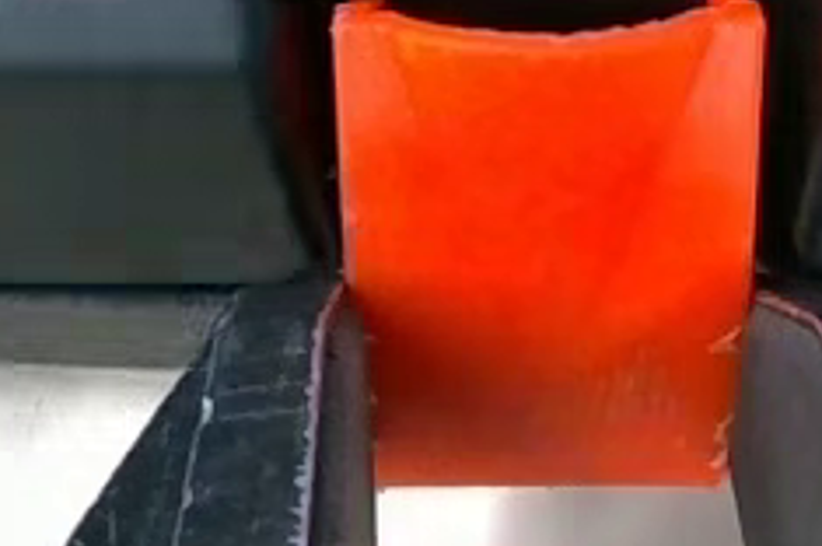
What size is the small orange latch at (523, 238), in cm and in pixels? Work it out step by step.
True size ≈ 2.9 cm
Opposite edges: (346, 240), (752, 236)
Size in the image = sqrt((752 - 346)^2 + (240 - 236)^2) = 406 px
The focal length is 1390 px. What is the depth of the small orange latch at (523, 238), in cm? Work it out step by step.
Distance = focal length * true size / size in the image = 1390 * 2.9 / 406 = 9.9 cm
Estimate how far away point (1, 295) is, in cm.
11.4
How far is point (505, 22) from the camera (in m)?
0.097
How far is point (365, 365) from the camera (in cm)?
10.3
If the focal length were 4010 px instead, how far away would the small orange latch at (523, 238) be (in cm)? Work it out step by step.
Distance = focal length * true size / size in the image = 4010 * 2.9 / 406 = 28.6 cm
